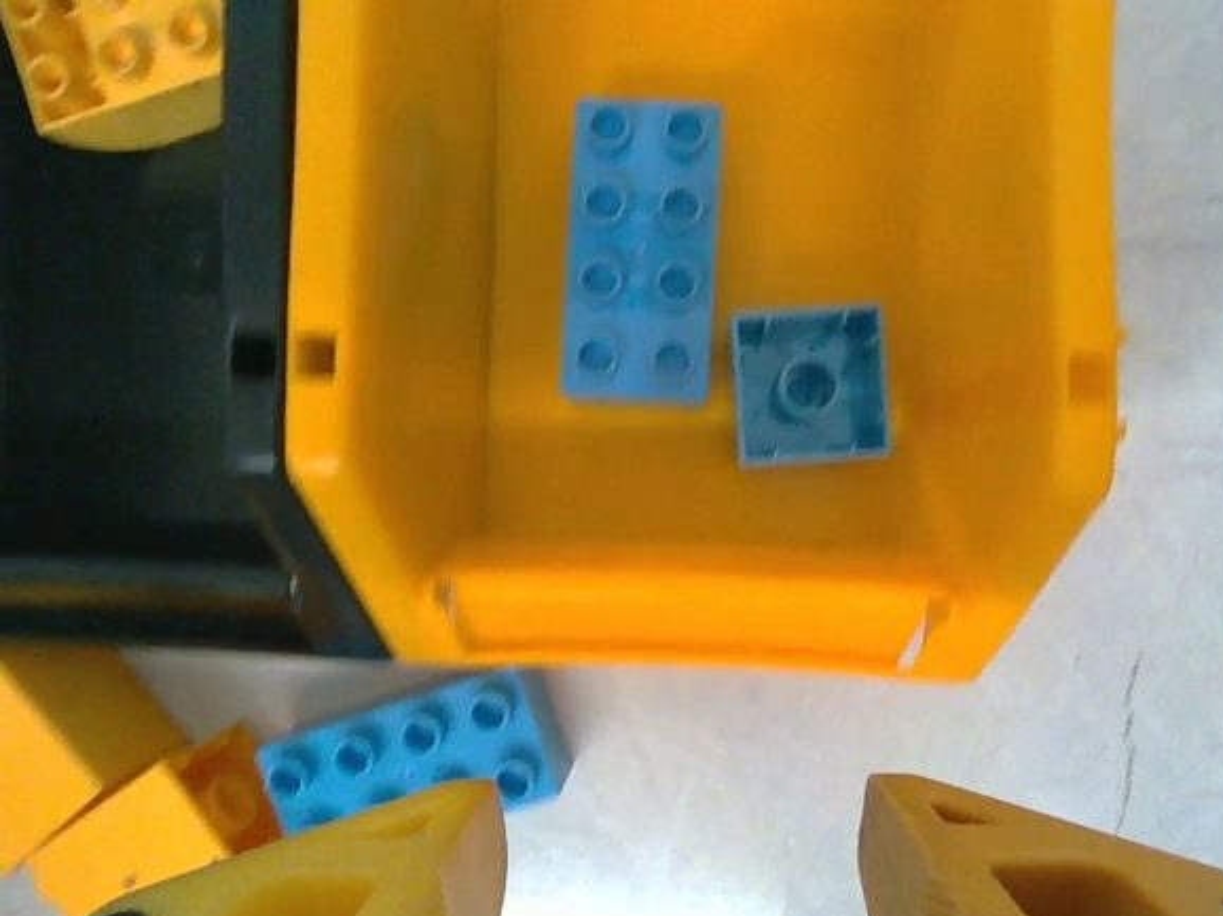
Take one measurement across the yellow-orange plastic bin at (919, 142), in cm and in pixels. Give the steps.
Real size ≈ 12.1 cm
Opposite edges: (288, 338), (1116, 338)
Size in pixels = 1116 - 288 = 828 px
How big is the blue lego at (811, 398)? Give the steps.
Real size ≈ 3.2 cm
Opposite edges: (806, 310), (816, 462)
Size in pixels = √((816 - 806)² + (462 - 310)²) = 152 px
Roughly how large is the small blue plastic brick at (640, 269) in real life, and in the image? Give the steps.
Real size ≈ 6.2 cm
Opposite edges: (634, 400), (650, 102)
Size in pixels = √((650 - 634)² + (400 - 102)²) = 298 px
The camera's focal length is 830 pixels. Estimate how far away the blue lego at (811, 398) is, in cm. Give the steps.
Depth = focal length × real size / size in pixels = 830 × 3.2 / 152 = 17.5 cm
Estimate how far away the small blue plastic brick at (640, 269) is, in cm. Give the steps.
Depth = focal length × real size / size in pixels = 830 × 6.2 / 298 = 17.3 cm
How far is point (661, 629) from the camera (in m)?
0.164
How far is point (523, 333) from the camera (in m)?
0.194
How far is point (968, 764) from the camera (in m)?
0.200
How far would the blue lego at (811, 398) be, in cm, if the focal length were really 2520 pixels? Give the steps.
Depth = focal length × real size / size in pixels = 2520 × 3.2 / 152 = 53.1 cm
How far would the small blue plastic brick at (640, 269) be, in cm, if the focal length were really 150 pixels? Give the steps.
Depth = focal length × real size / size in pixels = 150 × 6.2 / 298 = 3.1 cm
